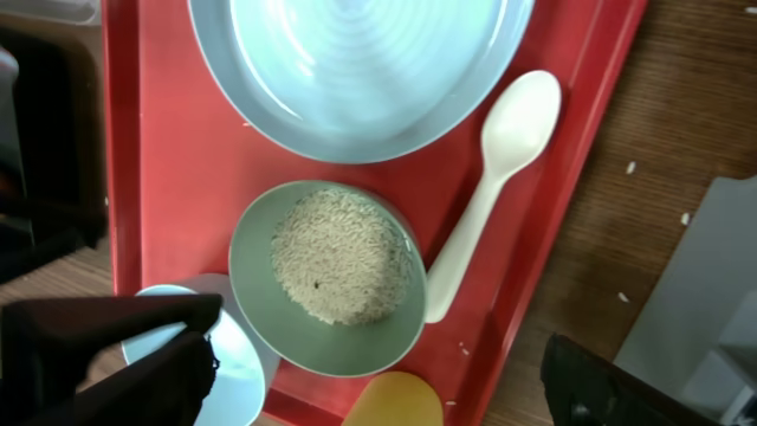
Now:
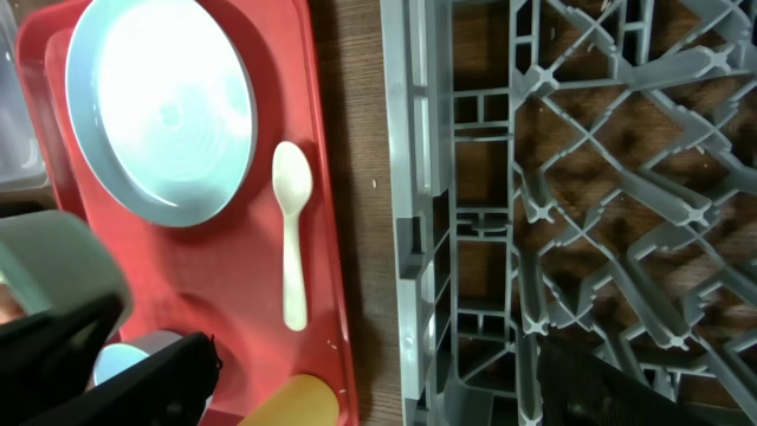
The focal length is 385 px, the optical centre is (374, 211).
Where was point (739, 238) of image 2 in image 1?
out of view
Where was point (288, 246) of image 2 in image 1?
[470, 222]
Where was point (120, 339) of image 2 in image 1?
[149, 269]
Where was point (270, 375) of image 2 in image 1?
hidden
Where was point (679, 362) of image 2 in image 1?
out of view
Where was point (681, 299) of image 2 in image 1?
out of view
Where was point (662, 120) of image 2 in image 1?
out of view
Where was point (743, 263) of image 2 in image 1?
out of view
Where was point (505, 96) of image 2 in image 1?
out of view
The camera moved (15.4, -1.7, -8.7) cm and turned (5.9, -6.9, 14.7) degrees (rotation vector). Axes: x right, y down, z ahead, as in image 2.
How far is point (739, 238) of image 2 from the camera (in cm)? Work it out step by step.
Same point in image 1: out of view, so can't triangulate
Depth by eye ≈ 21.5 cm
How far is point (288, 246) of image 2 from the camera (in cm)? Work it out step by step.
Same point in image 1: (470, 222)
Lens distortion: small
Corrected for the turn = (470, 222) rotated by (-5.9, 6.9, -14.7) degrees = (526, 231)
Disparity in x = 526 − 288 = 238 px
Pixels from centre = 526 − 374 = 152 px
Depth = (focal length × move right − pixels from centre × move ahead) / disparity = (385 × 15.4 − 152 × (-8.7)) / 238 = (5929 − (-1322.4)) / 238 = 7251.4 / 238 = 30.5 cm
